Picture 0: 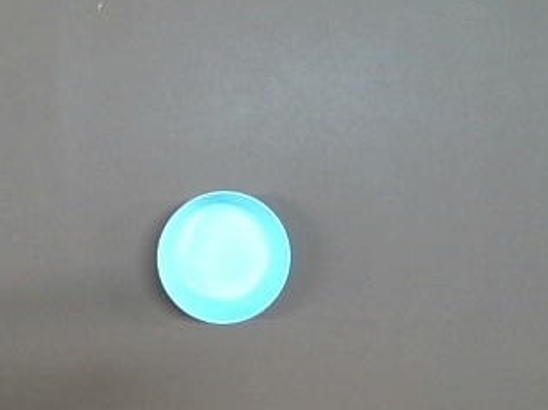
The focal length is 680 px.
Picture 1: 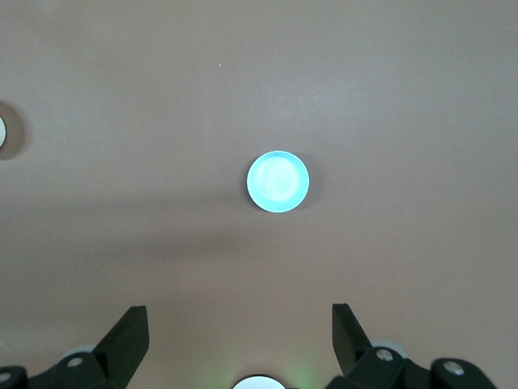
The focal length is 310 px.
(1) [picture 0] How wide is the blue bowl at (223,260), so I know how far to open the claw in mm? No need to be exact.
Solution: Best guess: 123 millimetres.
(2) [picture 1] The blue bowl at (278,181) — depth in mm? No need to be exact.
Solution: I'd estimate 633 millimetres.
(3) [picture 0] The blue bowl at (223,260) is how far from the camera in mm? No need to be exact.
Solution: Estimated at 636 millimetres.
